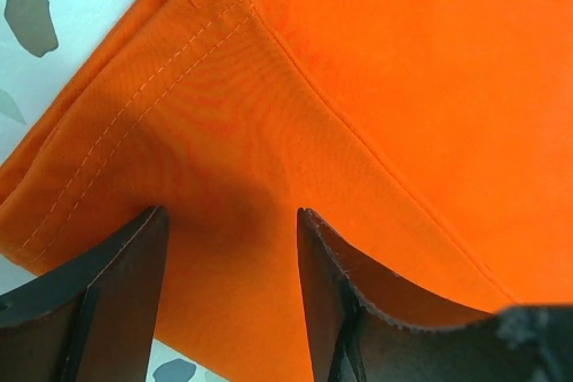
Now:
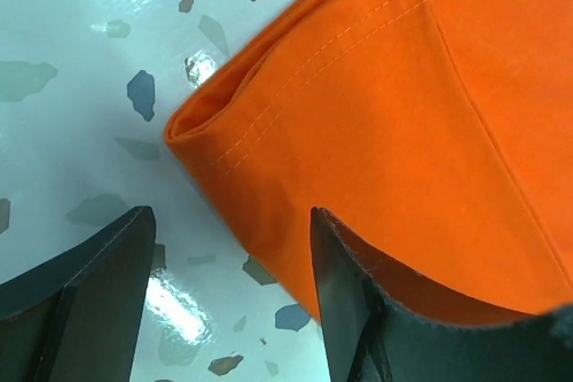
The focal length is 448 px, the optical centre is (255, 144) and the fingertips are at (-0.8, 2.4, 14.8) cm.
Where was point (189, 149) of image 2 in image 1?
out of view
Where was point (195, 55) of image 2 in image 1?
out of view
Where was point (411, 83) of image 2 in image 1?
[260, 104]
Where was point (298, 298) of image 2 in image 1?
[182, 351]
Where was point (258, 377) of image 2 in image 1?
out of view
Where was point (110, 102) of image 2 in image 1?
out of view
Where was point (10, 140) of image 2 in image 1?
out of view
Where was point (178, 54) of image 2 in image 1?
out of view
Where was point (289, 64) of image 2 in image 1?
[98, 116]
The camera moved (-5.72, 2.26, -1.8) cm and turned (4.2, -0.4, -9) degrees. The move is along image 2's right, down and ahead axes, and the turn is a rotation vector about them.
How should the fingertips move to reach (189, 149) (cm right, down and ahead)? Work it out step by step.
Match in image 1: out of view, so can't triangulate
Estimated depth: about 14.5 cm
Right of the camera = (x - centre x) * depth / focal length = (189 - 255) * 14.5 / 448 = -2.1 cm
Down from the camera = (y - centre y) * depth / focal length = (149 - 144) * 14.5 / 448 = 0.2 cm
From the fingertips = (right, down, depth) - fingertips = (-2.1, 0.2, 14.5) - (-0.8, 2.4, 14.8) = (-1.3, -2.2, -0.3) cm
Between the fingers? maybe
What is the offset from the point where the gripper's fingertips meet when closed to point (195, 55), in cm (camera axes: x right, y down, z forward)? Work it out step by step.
Match in image 1: out of view, so can't triangulate
Estimated depth: about 14.7 cm
Right of the camera = (x - centre x) * depth / focal length = (195 - 255) * 14.7 / 448 = -2.0 cm
Down from the camera = (y - centre y) * depth / focal length = (55 - 144) * 14.7 / 448 = -2.9 cm
From the fingertips = (right, down, depth) - fingertips = (-2.0, -2.9, 14.7) - (-0.8, 2.4, 14.8) = (-1.2, -5.3, -0.1) cm
Between the fingers? no
